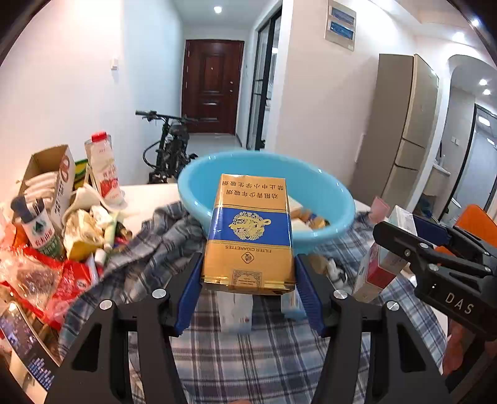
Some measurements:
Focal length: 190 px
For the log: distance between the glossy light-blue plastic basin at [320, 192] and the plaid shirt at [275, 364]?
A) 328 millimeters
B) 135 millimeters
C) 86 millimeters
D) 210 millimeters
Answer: A)
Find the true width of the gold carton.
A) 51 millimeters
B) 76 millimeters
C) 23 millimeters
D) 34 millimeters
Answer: A)
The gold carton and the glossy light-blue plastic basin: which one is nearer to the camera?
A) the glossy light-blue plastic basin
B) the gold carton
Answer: B)
